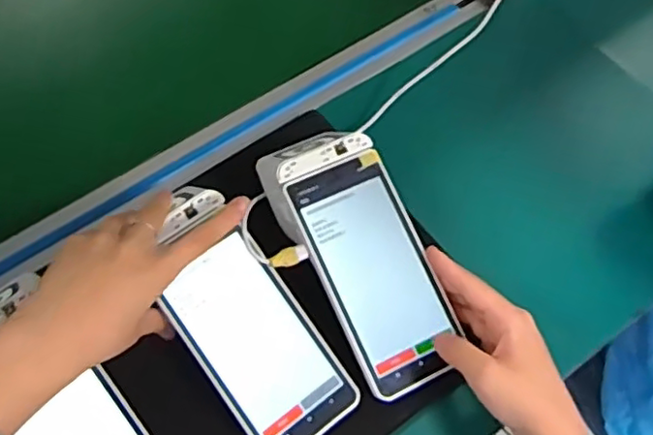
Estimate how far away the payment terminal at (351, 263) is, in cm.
48.0
